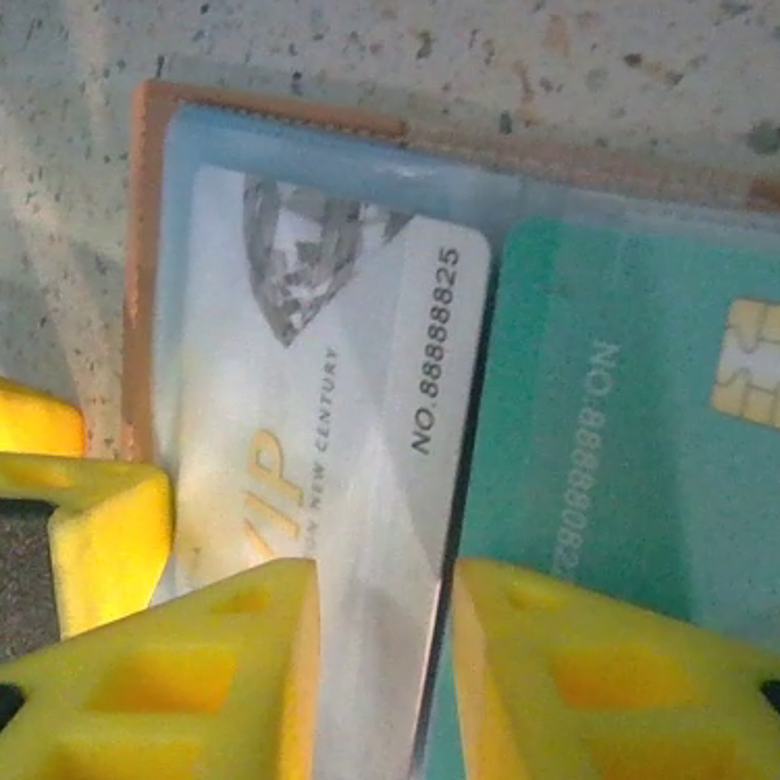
Compute the up-down displacement of the teal card near column 704, row 479 from the gripper's pointing axis in the gripper's frame. Measure in metres.

Go 0.02 meters up.

The teal card near column 704, row 479, relative to the gripper: left side or right side?

That's right.

depth of the teal card near column 704, row 479
Measure in metres.

Roughly 0.08 meters from the viewpoint.

camera image wise should i go up or down to be aiming at the white card near column 331, row 394

Move up in the image.

Determine if the end effector, advanced 0.047 meters along its pointing direction, would still be short of the white card near column 331, row 394.

no

